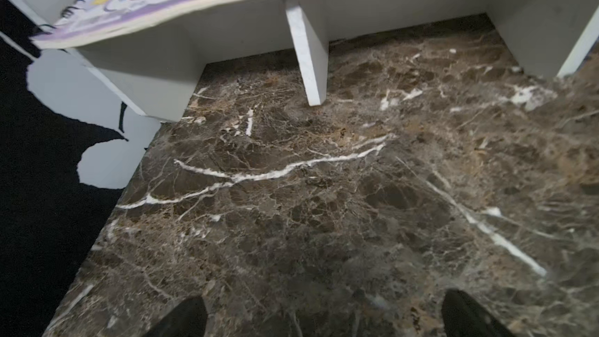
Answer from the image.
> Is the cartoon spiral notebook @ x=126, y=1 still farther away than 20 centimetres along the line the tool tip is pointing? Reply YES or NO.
NO.
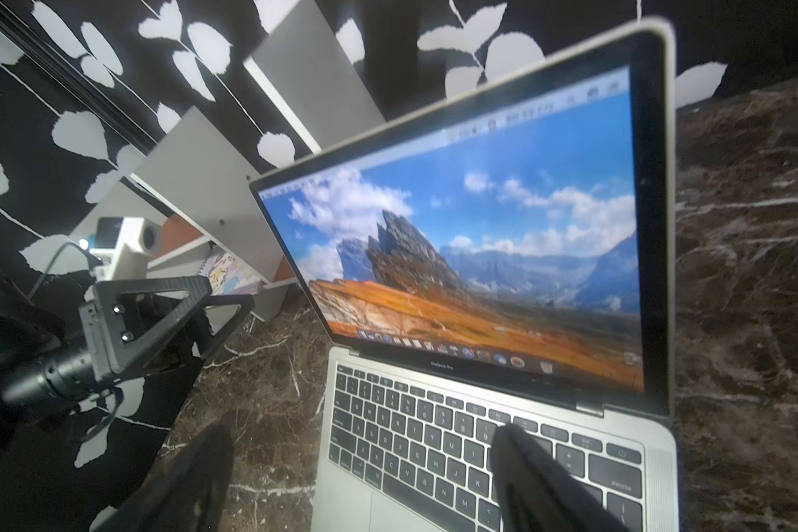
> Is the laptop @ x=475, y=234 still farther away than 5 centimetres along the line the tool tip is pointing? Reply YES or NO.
YES.
